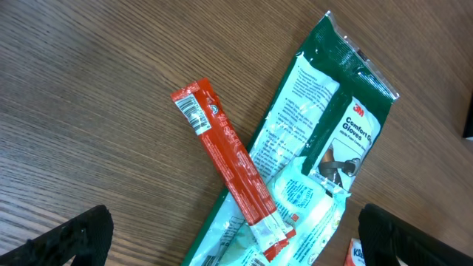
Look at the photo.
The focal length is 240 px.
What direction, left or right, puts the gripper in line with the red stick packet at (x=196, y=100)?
The answer is left.
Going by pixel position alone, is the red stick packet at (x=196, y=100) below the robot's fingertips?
No.
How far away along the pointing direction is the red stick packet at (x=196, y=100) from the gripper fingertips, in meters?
The red stick packet at (x=196, y=100) is 0.113 m ahead.
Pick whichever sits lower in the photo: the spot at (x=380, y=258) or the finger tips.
In the photo, the spot at (x=380, y=258) appears lower than the finger tips.
